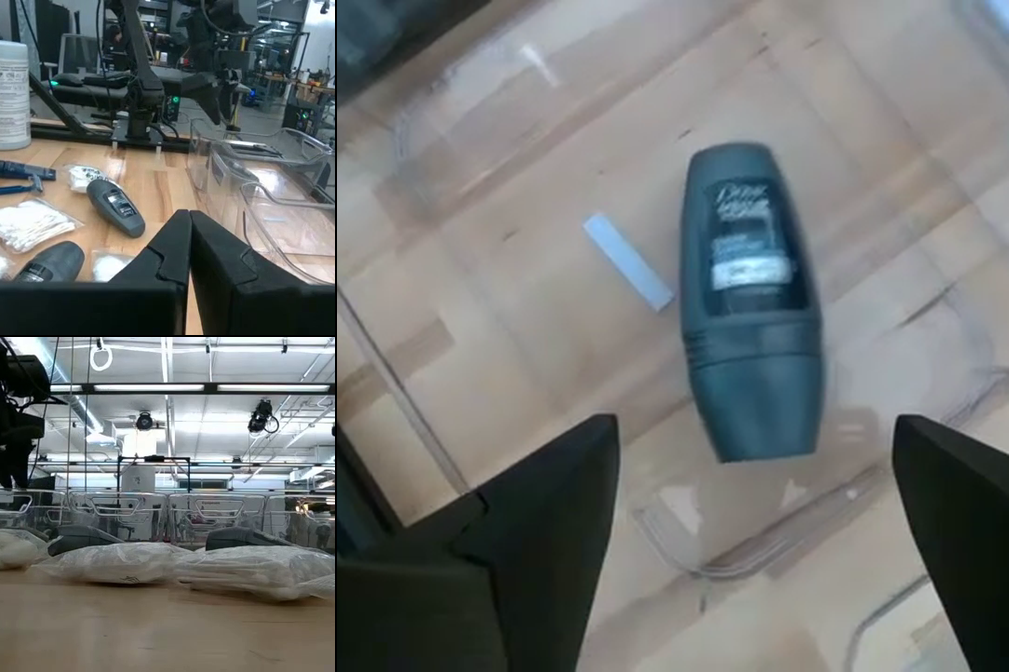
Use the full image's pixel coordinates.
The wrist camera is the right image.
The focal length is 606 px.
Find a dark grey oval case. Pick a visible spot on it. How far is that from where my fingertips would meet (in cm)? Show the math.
Where the fingertips would meet: pixel (761, 446), depth ≈ 11.0 cm
Dark grey oval case: pixel (746, 297), depth ≈ 18.6 cm
Forward = object depth - fingertip depth = 18.6 - 11.0 = 7.6 cm
Right of the fingertips ≈ 0.2 cm
Down from the fingertips ≈ -3.2 cm
Distance = sqrt(forward^2 + right^2 + down^2) = sqrt(7.6^2 + 0.2^2 + (-3.2)^2) = 8.2 cm
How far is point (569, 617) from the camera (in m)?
0.08
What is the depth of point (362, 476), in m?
0.23
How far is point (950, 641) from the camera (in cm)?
21.6
